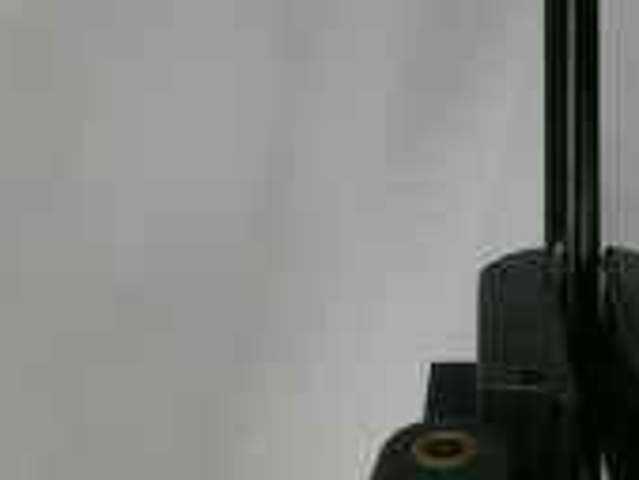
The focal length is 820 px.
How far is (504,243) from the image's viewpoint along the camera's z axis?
0.648 ft

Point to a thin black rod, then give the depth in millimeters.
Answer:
[569, 47], 88 millimeters

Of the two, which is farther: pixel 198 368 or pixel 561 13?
pixel 198 368

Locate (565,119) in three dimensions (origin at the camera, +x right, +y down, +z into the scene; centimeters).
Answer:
(2.7, -1.4, 8.9)

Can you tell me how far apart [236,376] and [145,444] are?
2.4 centimetres

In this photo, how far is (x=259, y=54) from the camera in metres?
0.221

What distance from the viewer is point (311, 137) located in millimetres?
211

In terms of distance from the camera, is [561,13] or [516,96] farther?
[516,96]

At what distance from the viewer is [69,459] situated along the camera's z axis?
190 millimetres

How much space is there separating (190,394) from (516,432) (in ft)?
0.421

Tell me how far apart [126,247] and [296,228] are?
3.9 cm

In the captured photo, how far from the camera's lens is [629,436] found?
0.077 metres

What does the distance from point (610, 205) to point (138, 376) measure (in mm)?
119

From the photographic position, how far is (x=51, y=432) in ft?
0.631

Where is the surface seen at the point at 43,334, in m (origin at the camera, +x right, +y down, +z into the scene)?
(-0.060, 0.022, 0.200)

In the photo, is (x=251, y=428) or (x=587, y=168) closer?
(x=587, y=168)

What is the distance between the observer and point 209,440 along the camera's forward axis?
0.618 feet

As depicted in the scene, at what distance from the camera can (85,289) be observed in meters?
0.203
